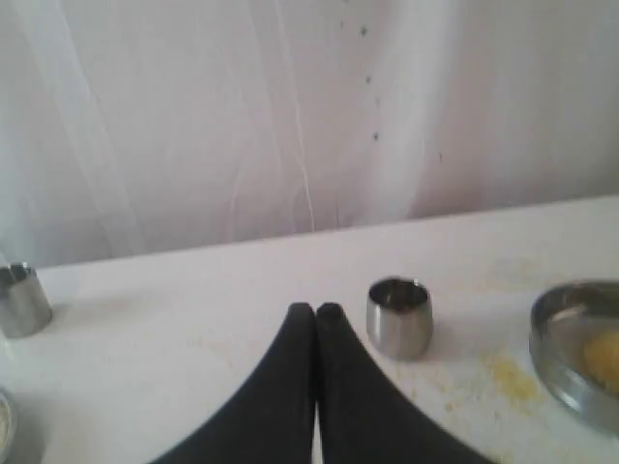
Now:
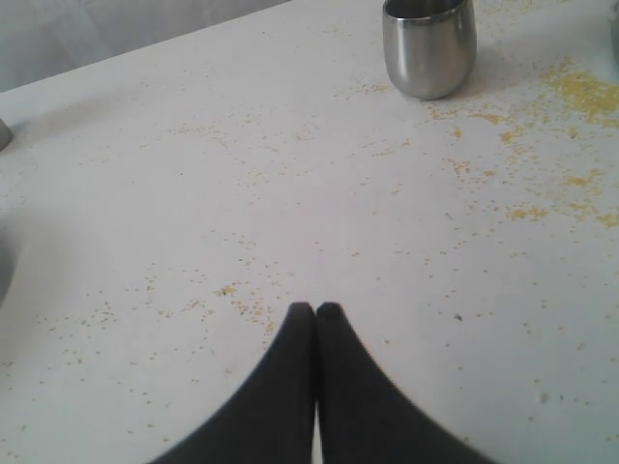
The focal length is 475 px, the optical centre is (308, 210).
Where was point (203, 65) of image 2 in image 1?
[223, 279]
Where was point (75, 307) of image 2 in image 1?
out of view
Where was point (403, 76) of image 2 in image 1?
[377, 340]
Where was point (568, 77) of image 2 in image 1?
[498, 362]
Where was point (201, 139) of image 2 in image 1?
[214, 355]
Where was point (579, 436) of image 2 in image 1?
out of view
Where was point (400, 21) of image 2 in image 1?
[379, 307]
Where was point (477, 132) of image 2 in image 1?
[428, 398]
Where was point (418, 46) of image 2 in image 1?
[390, 324]
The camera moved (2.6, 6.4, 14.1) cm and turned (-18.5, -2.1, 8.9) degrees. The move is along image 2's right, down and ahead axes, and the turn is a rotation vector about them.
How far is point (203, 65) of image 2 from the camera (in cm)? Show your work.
Match in image 1: (223, 279)
Lens distortion: small
With the camera's turn undone = (223, 279) rotated by (18.5, 2.1, -8.9) degrees = (240, 136)
Disparity in y = 136 - 65 = 71 px
Pixels from centre = 136 - 210 = -74 px
Depth = (focal length · move down - pixels from centre · move ahead) / disparity = (475 · 6.4 - (-74) · 14.1) / 71 = (3040 - (-1043.4)) / 71 = 4083.4 / 71 = 57.5 cm
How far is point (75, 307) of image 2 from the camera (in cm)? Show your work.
Match in image 1: out of view, so can't triangulate
Depth ≈ 33.0 cm
